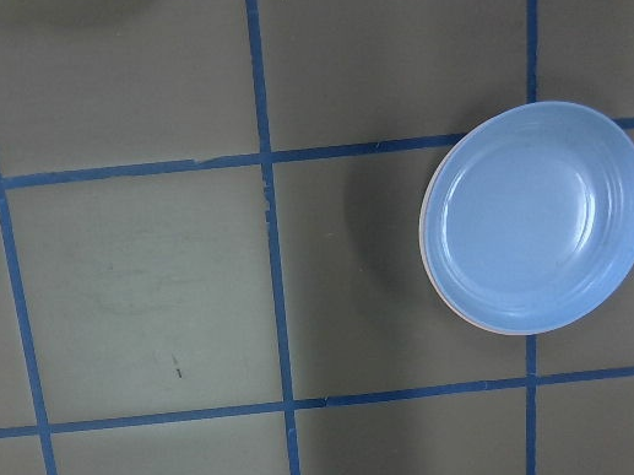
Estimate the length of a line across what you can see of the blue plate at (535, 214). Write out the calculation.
Real size ≈ 20.1 cm
Edge pixels: (487, 121), (583, 314)
Size in pixels = √((583 − 487)² + (314 − 121)²) = 216 px
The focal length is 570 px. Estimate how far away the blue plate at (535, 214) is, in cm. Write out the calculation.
Distance = focal length × real size ÷ size in pixels = 570 × 20.1 ÷ 216 = 53.0 cm
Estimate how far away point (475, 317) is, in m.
0.523
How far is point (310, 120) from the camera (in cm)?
50.7
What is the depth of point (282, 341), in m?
0.548
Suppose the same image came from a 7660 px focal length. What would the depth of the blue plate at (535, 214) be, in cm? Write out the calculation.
Distance = focal length × real size ÷ size in pixels = 7660 × 20.1 ÷ 216 = 712.8 cm
